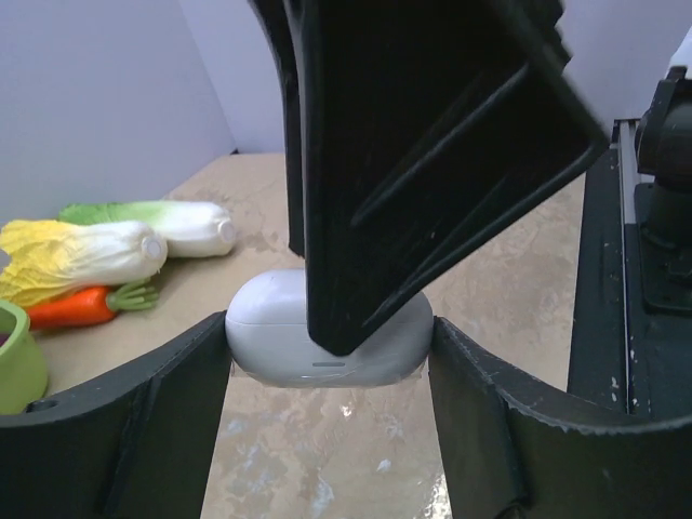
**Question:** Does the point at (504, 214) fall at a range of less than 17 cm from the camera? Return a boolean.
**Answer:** true

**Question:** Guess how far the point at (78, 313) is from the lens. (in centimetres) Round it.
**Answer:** about 48 cm

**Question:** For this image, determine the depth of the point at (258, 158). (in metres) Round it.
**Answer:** about 0.84 m

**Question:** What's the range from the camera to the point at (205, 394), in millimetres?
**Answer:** about 121 mm

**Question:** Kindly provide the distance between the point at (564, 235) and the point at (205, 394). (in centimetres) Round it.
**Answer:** about 42 cm

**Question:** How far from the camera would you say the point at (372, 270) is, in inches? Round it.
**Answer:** about 4 in

